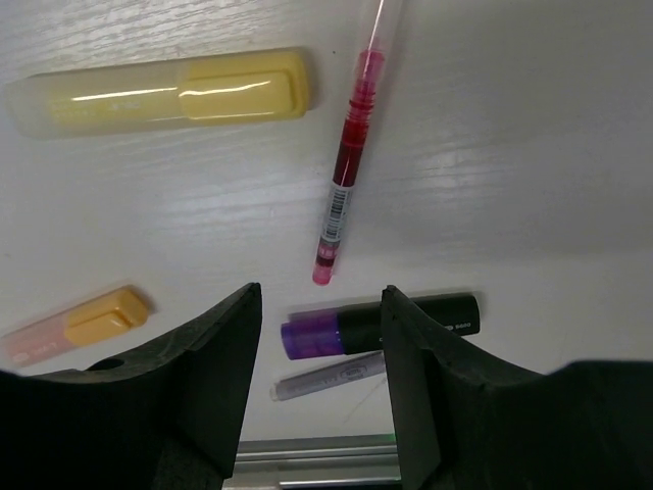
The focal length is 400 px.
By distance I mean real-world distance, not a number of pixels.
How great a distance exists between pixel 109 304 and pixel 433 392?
0.201 m

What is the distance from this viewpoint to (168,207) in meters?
0.188

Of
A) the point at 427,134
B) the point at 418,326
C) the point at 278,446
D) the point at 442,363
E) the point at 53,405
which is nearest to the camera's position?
the point at 53,405

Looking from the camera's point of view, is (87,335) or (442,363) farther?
(87,335)

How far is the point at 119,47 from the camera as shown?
0.485 feet

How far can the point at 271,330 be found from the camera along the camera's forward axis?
23.3 cm

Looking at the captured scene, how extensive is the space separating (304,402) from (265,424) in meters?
0.043

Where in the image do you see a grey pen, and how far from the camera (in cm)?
(327,378), 24.7 cm

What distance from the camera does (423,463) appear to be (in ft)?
0.257

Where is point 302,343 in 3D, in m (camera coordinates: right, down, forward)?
(-0.018, 0.055, 0.218)

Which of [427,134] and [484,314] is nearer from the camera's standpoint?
[427,134]

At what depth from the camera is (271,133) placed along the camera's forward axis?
0.164 metres

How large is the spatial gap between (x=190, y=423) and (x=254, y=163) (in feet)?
0.382

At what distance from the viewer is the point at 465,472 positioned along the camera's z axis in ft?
0.202

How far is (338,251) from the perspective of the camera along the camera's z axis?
0.647 ft

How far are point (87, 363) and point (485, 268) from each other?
256mm

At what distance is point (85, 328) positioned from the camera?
0.723 feet

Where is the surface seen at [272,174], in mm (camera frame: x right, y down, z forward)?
(-27, -30, 175)
